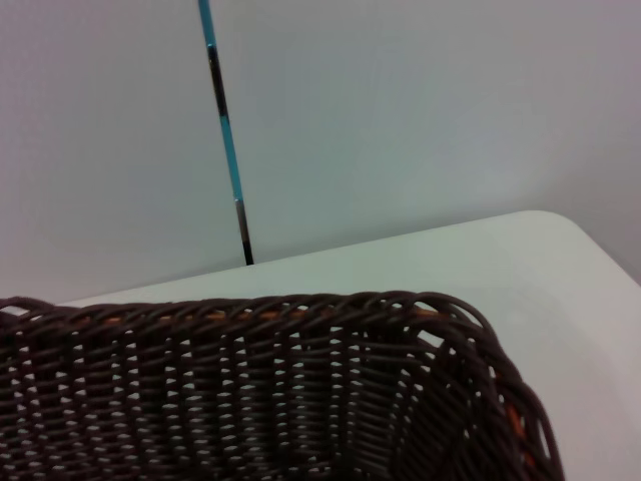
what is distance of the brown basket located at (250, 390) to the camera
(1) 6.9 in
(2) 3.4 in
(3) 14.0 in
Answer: 3
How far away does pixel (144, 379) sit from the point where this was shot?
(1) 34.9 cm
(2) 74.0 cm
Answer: 1
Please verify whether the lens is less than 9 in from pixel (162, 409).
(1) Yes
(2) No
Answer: 2
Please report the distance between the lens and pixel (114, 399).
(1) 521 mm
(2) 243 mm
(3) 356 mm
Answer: 3
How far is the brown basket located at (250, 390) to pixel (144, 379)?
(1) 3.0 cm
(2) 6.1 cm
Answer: 2
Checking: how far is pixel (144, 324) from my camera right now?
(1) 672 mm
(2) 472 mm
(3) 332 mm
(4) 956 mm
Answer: 3
